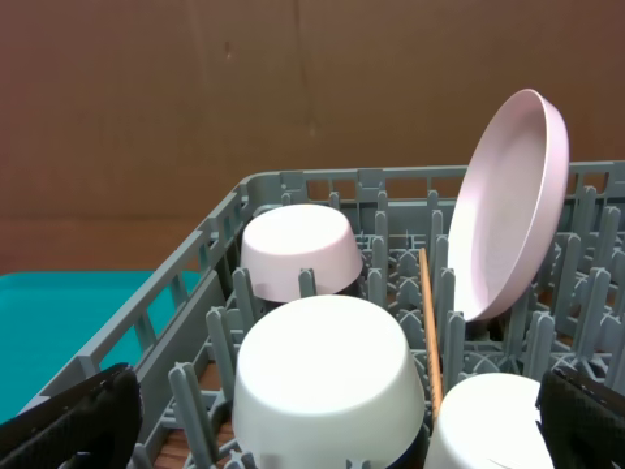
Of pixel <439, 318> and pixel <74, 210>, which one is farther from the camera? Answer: pixel <74, 210>
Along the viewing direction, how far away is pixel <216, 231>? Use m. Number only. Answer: 0.413
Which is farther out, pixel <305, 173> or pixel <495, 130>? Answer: pixel <305, 173>
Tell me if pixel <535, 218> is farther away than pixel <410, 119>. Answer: no
